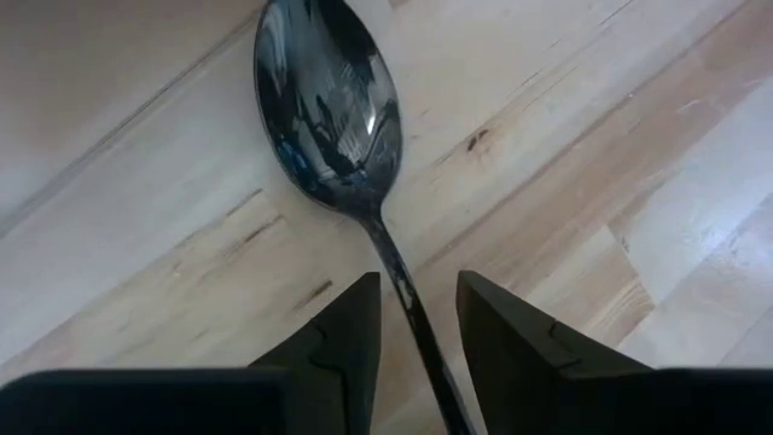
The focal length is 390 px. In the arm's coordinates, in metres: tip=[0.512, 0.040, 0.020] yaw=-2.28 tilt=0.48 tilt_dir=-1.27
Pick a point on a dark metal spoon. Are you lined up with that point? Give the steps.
Dark metal spoon: at (326, 103)
Where the gripper would land: (401, 281)
Error right in the image ≈ -0.028 m
Error up in the image ≈ 0.051 m
Image right, in the arm's axes = (cos(yaw), sin(yaw)) = (cos(-2.28), sin(-2.28)) = (-0.651, -0.759)
Image up, in the arm's axes = (-sin(yaw), cos(yaw)) = (0.759, -0.651)
Move = error right × image right + error up × image up = -0.028 × (-0.651, -0.759) + 0.051 × (0.759, -0.651) = (0.057, -0.012) m
Target = tip + move = (0.512, 0.040) + (0.057, -0.012) = (0.569, 0.028) m
Length of the move = √(0.057² + (-0.012)²) = 0.058 m
Lined up (within 0.02 m)? 0.058 ≥ 0.02, so no
